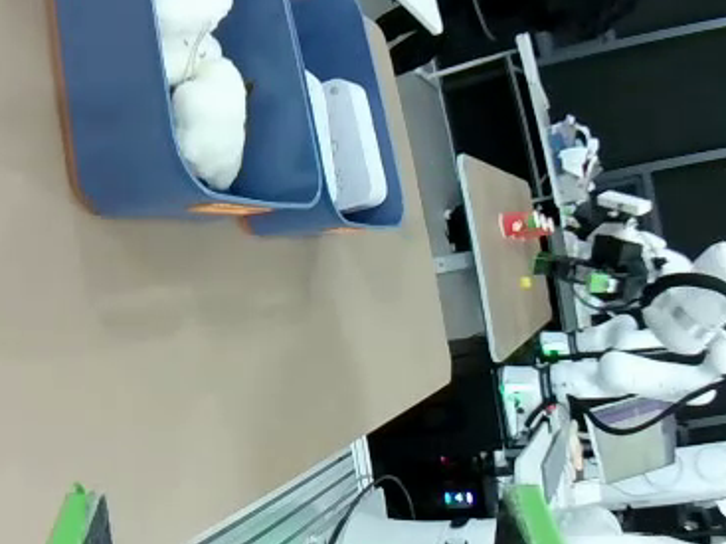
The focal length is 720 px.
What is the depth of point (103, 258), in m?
0.48
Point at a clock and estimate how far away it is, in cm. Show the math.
Pixel: (349, 151)
Endpoints: (347, 82), (361, 210)
Span in the image = √((361 − 347)² + (210 − 82)²) = 129 px
Physical span ≈ 13.6 cm
Distance from the camera = focal length × physical span ÷ span in the image = 720 × 13.6 ÷ 129 = 75.9 cm
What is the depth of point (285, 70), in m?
0.58
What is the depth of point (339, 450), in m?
0.74
